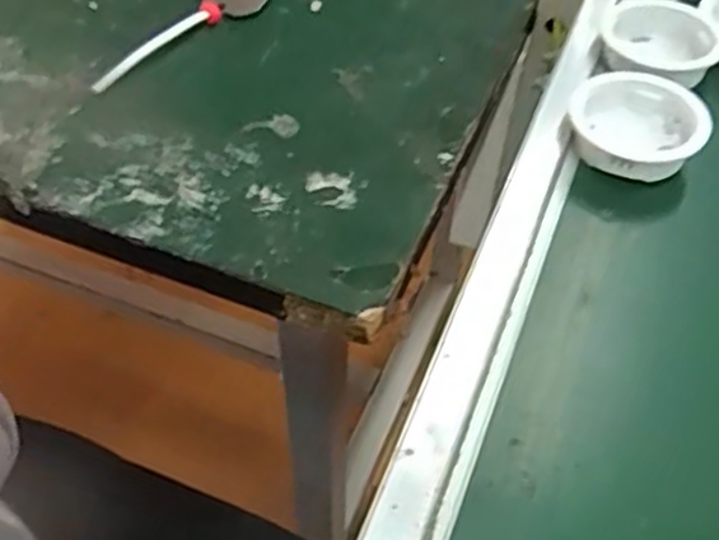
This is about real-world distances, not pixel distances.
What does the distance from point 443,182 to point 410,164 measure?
23mm

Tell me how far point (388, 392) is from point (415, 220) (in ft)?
2.065

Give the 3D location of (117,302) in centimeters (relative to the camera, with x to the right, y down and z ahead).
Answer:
(-33.8, 4.6, 111.3)

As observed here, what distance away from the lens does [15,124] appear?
0.465 metres

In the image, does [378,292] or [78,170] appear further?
[78,170]

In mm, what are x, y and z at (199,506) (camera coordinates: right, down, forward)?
(-99, 146, 481)

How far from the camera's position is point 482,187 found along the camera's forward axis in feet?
2.288

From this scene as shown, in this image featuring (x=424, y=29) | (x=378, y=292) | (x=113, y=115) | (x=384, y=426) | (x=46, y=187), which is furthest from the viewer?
(x=384, y=426)

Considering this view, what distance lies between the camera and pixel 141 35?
1.744 ft

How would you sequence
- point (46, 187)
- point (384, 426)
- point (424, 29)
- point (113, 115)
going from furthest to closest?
point (384, 426) > point (424, 29) > point (113, 115) > point (46, 187)

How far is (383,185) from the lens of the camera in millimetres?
444

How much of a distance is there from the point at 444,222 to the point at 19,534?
2.797 ft

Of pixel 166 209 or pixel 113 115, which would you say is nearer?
pixel 166 209

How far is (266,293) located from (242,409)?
0.877 meters

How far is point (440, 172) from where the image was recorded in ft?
1.483

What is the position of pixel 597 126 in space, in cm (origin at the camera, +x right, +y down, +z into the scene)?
(13.7, -8.2, 45.0)

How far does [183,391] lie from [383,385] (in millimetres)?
386

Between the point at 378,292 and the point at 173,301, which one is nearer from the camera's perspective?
the point at 378,292

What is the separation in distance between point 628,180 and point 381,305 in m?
0.148

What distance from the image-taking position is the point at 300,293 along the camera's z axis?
39.5cm

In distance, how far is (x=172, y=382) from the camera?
1265mm

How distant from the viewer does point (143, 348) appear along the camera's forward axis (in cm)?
127.5

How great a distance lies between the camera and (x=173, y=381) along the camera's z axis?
49.86 inches
